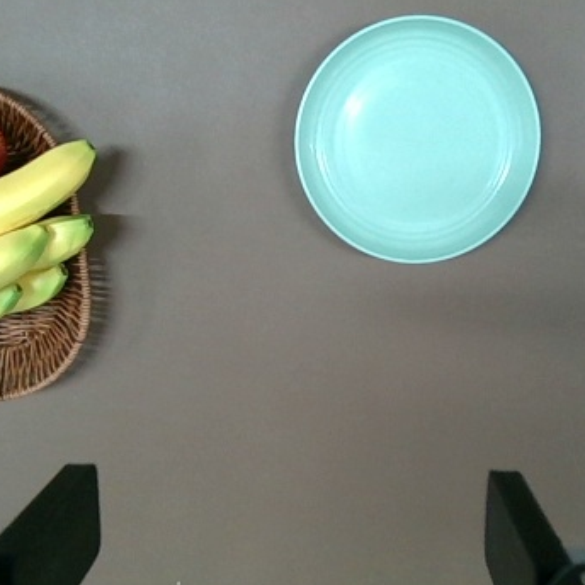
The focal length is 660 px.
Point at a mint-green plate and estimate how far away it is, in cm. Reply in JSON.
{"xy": [419, 128], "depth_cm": 55.0}
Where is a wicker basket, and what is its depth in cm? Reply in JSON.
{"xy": [7, 357], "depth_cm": 59.9}
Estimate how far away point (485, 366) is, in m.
0.60
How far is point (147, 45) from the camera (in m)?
0.55
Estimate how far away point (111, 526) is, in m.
0.65
